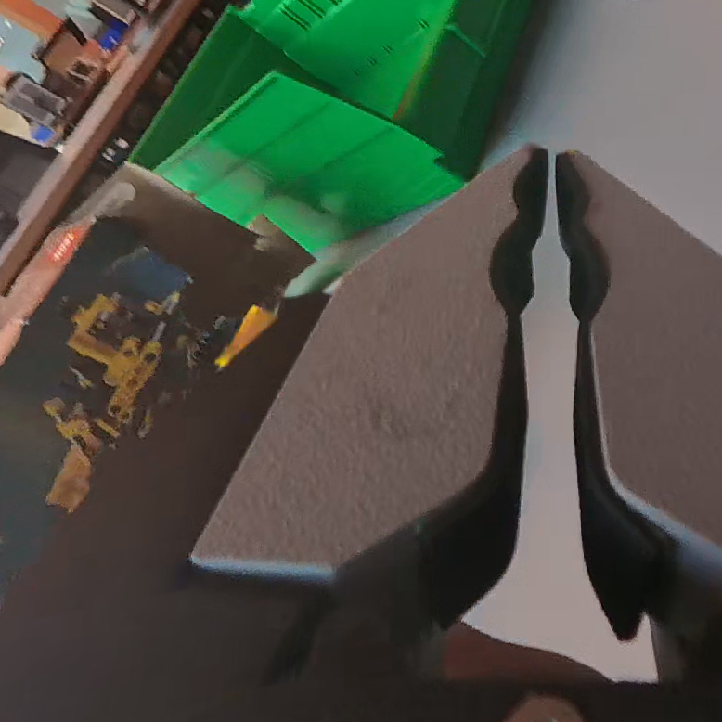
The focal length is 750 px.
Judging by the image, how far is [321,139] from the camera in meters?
0.339

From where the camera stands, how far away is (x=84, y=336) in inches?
13.78

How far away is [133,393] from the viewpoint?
0.364 m

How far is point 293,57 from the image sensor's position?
0.602 meters

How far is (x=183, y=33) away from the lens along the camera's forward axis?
2.033m

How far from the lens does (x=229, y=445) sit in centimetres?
8.4
